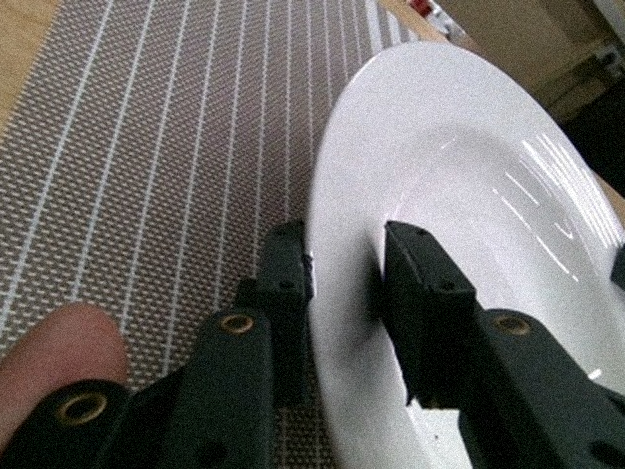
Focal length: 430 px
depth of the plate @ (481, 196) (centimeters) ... 19.4
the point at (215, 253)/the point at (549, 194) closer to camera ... point at (215, 253)
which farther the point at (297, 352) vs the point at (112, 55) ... point at (112, 55)
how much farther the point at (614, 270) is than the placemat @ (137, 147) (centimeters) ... 6.9
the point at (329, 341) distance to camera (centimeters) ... 8.4
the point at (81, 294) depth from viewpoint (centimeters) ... 10.5
